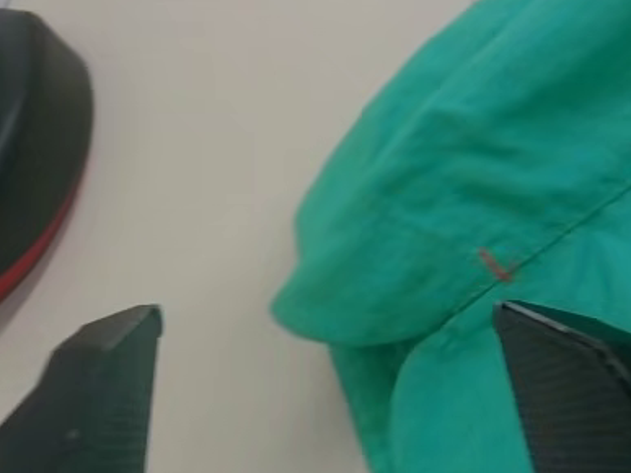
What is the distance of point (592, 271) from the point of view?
164mm

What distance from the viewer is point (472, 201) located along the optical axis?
0.552 ft

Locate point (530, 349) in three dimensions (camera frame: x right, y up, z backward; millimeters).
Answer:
(31, -16, -93)

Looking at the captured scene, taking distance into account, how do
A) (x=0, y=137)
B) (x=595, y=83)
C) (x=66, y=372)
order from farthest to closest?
1. (x=0, y=137)
2. (x=595, y=83)
3. (x=66, y=372)

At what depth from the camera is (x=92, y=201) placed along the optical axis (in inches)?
14.09

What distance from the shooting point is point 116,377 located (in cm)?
7.5

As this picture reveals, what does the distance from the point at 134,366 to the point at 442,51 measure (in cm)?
12.5

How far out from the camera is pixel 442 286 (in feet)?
0.568

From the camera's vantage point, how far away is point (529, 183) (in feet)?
0.549

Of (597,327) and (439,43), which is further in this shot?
(439,43)

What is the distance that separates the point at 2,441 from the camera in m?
0.062

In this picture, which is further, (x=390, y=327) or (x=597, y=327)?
(x=390, y=327)

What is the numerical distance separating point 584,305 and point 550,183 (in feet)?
0.104

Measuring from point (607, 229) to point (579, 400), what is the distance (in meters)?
0.099

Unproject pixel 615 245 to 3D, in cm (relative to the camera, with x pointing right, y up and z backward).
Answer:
(7.4, -0.2, -16.4)

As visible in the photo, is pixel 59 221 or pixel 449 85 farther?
pixel 59 221

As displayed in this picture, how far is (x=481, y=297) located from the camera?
0.578 ft

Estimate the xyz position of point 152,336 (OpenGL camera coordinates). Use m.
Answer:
(-0.025, -0.015, -0.096)

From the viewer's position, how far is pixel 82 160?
37.1 cm

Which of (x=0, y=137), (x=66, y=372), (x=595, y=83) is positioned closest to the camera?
(x=66, y=372)

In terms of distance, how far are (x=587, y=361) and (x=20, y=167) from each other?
326 millimetres

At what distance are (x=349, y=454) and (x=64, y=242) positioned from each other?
0.230m

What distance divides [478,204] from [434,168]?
15 millimetres
